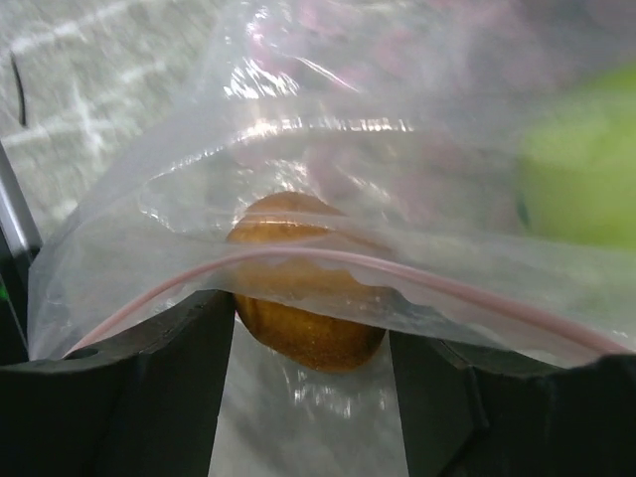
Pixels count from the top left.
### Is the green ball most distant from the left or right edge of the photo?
left

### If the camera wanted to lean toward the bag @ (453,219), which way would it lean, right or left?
right

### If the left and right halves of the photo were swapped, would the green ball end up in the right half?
no

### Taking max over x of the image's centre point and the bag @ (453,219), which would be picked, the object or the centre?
the object

